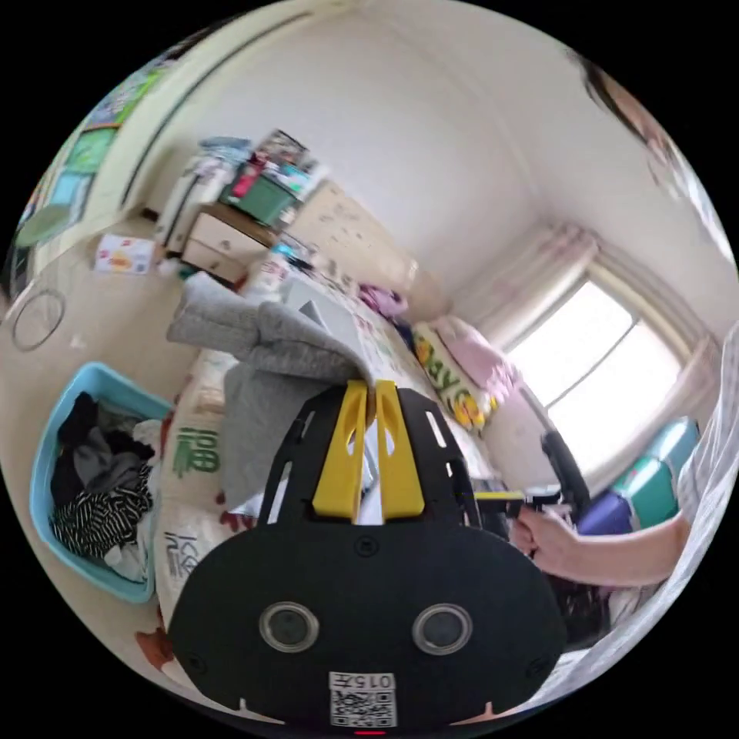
Q: Depth of the spot at [432, 312] from the viewer (meters)?
A: Around 2.58 m
Q: Ranking the spot at [210, 509] and the spot at [532, 455] by distance from the camera, which comes out farther?
A: The spot at [532, 455]
Q: Could you estimate how far the spot at [499, 464] is from the camera (meters)?
A: Around 1.61 m
Q: I'd like to know the distance between the spot at [415, 375] and the spot at [499, 464]. [meters]
A: Around 1.13 m
